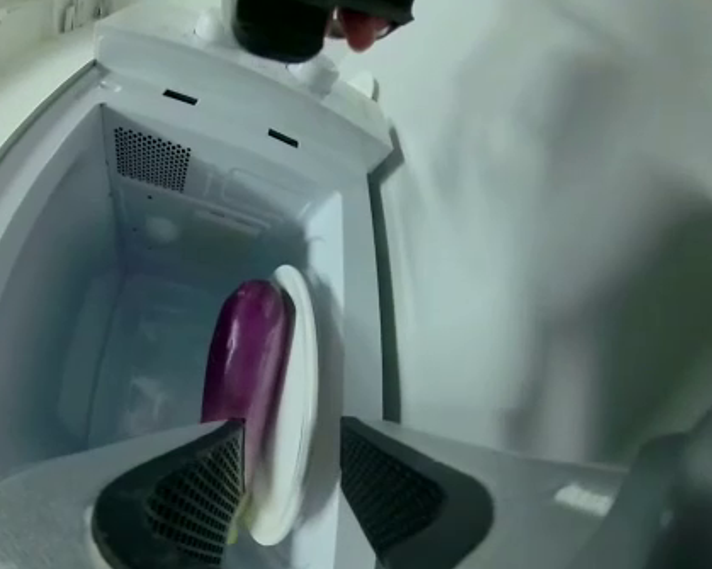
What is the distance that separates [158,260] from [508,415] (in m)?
0.323

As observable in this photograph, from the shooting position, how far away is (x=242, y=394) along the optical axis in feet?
0.431

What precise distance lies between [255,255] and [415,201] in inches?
6.11

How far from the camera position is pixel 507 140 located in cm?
14.2

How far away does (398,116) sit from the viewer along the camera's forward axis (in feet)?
0.781

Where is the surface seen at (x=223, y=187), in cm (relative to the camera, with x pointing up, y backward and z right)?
(7.3, -16.7, -9.6)

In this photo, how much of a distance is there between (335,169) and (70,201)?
188mm

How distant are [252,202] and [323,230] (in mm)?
61

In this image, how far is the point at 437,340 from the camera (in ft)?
0.513

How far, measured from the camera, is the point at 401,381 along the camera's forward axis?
0.169 meters

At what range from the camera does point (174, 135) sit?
0.123 m

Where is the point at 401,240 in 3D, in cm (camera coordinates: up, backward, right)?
(3.4, -20.1, 3.6)

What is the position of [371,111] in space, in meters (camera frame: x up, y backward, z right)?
(0.157, -0.212, 0.019)

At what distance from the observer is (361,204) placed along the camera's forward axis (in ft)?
0.643

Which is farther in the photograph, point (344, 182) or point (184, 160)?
point (344, 182)

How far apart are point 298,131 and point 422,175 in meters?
0.102

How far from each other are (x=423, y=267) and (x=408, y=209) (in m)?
0.053

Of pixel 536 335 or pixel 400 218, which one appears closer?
pixel 536 335

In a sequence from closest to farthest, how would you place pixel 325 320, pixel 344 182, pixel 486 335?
pixel 486 335, pixel 325 320, pixel 344 182

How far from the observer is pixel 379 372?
15.2cm

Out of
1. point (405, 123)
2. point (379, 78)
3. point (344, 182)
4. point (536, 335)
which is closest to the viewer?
point (536, 335)

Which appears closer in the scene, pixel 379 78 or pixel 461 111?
pixel 461 111

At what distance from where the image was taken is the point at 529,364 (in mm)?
112
